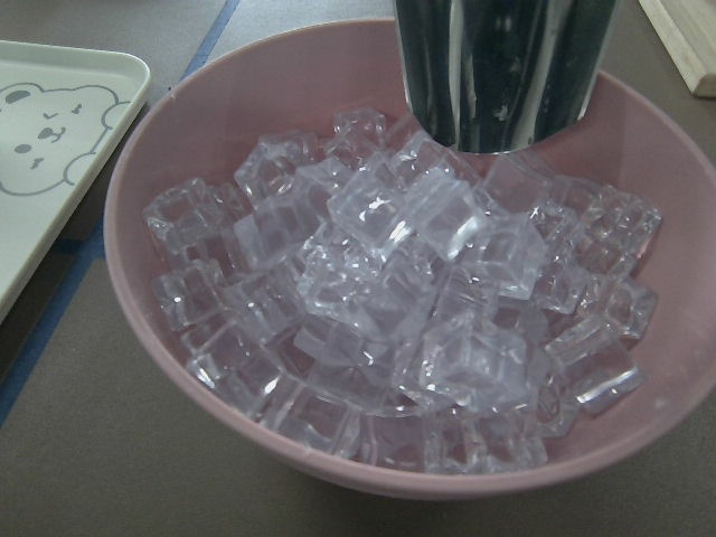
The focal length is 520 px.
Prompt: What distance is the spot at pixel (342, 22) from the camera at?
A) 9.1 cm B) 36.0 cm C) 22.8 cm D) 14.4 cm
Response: C

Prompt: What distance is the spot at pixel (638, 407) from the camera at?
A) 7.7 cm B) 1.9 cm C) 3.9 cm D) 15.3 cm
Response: D

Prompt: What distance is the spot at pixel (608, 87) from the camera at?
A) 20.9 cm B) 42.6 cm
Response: A

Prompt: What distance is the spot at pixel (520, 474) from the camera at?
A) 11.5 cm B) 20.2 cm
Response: A

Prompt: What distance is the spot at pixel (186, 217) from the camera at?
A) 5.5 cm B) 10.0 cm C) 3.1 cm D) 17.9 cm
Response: D

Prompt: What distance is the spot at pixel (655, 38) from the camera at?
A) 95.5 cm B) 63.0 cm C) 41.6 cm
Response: C

